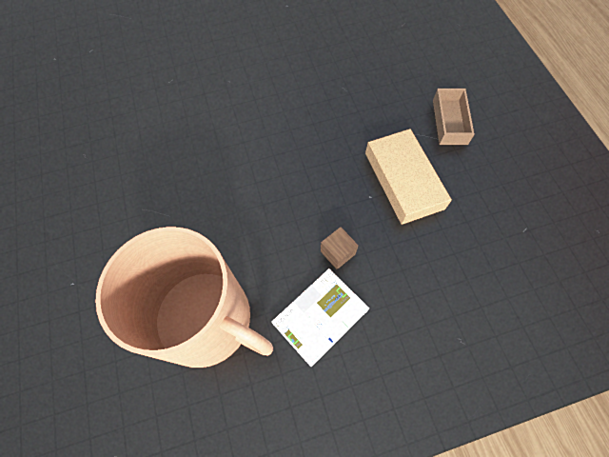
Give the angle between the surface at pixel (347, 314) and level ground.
0°
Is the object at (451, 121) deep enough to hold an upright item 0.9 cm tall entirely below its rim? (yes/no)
Yes
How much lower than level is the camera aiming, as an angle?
67°
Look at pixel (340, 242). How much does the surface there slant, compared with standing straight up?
90°
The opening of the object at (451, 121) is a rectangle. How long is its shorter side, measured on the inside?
2.8 cm
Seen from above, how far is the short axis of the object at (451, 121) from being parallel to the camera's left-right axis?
3°
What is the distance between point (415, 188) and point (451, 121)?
11.9 cm
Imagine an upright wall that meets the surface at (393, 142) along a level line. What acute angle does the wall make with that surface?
90°
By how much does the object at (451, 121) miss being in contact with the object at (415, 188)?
3.4 cm
